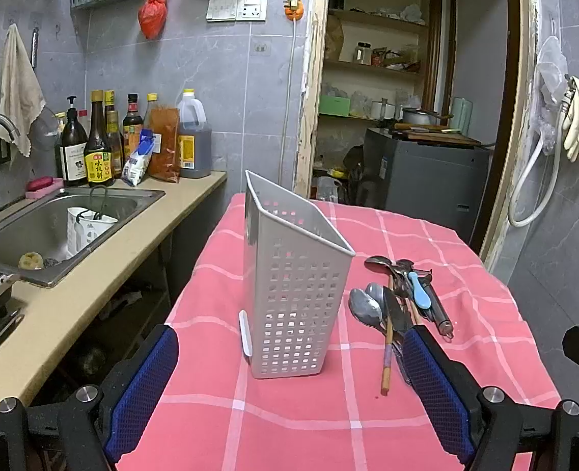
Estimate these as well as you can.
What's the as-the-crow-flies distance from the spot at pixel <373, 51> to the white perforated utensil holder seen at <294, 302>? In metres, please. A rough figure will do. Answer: About 2.13 m
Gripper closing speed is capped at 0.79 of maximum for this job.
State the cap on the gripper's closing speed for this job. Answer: The gripper's closing speed is capped at 0.79 of maximum.
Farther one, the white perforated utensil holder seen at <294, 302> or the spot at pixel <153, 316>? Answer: The spot at pixel <153, 316>
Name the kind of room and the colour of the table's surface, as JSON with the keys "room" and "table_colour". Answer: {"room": "kitchen", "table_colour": "pink"}
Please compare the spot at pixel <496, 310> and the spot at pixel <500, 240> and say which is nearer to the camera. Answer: The spot at pixel <496, 310>
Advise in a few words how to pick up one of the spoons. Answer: Grip it by the handle.
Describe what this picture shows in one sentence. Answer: A gripper's blue-padded fingers reach over a pink-covered table in a kitchen, where a tall white perforated holder stands beside a pile of spoons and other utensils, with a sink and bottles on the counter to the left.
